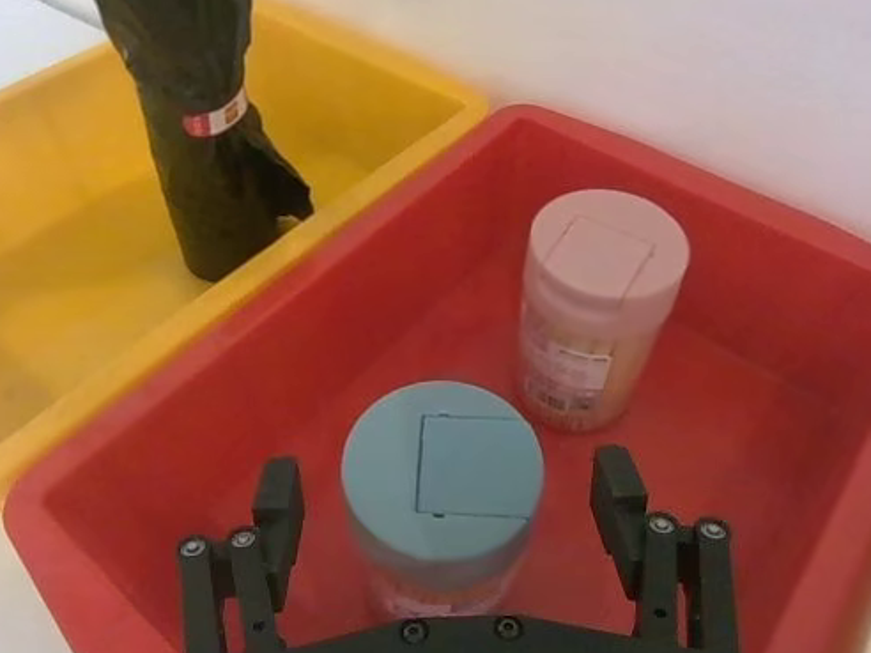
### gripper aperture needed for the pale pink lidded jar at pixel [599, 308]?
The estimated width of the pale pink lidded jar at pixel [599, 308] is 4.6 cm.

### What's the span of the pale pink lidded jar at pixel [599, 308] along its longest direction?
At full length, the pale pink lidded jar at pixel [599, 308] measures close to 8.7 cm.

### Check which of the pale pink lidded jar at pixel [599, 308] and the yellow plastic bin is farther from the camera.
Of the pale pink lidded jar at pixel [599, 308] and the yellow plastic bin, the more remote from the camera is the yellow plastic bin.

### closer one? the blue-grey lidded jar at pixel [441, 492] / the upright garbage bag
Of the blue-grey lidded jar at pixel [441, 492] and the upright garbage bag, the lower depth value goes to the blue-grey lidded jar.

